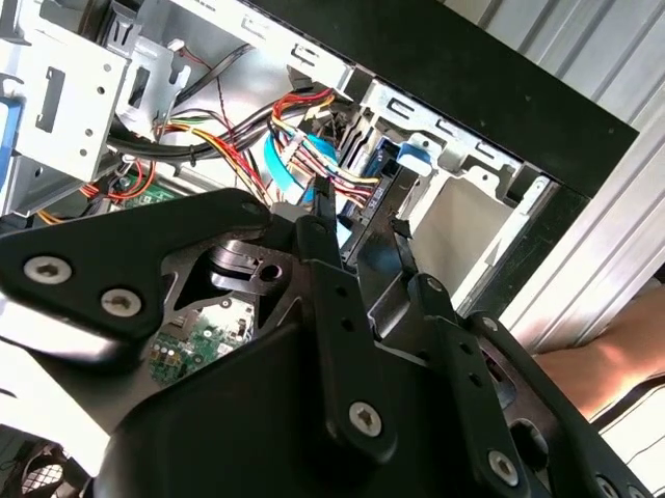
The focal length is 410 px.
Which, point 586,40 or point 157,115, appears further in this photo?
point 586,40

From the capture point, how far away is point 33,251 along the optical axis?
0.220ft

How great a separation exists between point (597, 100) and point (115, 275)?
1.360ft

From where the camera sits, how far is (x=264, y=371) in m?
0.072

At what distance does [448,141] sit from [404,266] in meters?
0.101

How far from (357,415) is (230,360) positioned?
0.024m

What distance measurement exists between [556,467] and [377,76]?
0.152 m

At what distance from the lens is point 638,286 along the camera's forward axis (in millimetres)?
433

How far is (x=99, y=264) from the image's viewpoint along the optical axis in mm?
71

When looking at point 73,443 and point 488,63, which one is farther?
point 488,63

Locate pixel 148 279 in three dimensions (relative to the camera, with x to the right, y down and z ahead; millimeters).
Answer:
(-33, 6, 73)

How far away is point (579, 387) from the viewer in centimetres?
43.3

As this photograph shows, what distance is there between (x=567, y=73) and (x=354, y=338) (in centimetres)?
36.9

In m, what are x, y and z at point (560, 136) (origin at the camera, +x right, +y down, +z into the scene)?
(0.106, -0.051, 0.188)

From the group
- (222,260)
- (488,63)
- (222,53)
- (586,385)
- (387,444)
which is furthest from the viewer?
(586,385)

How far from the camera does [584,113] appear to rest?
18.4cm

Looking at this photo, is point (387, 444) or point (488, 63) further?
point (488, 63)

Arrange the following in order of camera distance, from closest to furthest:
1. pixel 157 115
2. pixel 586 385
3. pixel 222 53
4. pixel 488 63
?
1. pixel 488 63
2. pixel 157 115
3. pixel 222 53
4. pixel 586 385

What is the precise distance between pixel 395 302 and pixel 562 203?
0.125 metres

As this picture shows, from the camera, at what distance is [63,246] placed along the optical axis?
0.071m

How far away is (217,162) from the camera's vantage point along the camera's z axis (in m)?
0.357

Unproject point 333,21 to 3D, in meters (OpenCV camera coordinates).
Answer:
(0.001, -0.091, 0.165)

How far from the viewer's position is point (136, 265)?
0.075 m
